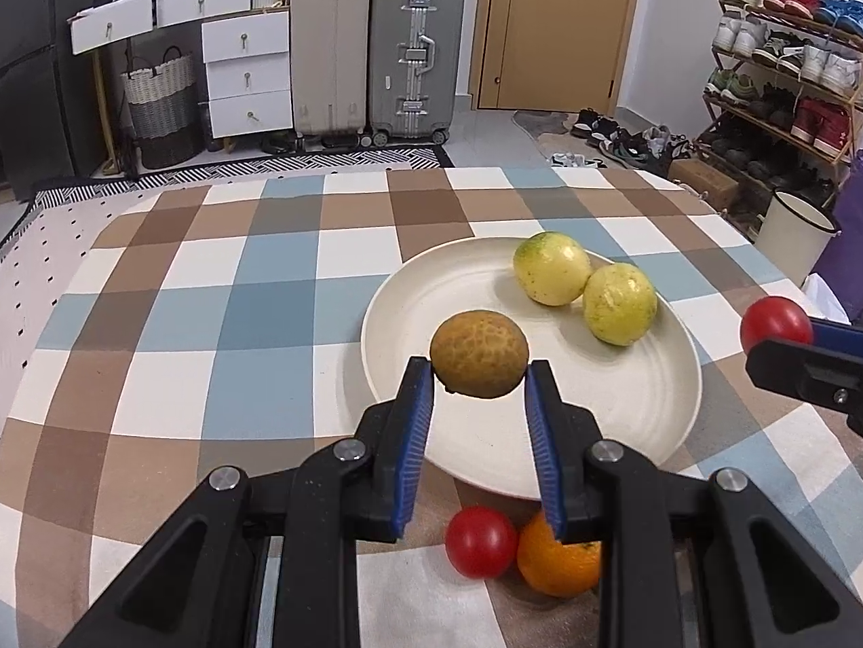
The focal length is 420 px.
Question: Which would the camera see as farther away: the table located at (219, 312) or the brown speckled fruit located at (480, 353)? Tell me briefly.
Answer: The table.

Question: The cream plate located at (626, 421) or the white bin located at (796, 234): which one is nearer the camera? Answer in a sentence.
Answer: It looks like the cream plate is nearer.

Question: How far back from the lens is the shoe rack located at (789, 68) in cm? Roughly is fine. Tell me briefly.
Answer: Around 124 centimeters.

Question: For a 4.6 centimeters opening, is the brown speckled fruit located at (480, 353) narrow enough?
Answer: Yes

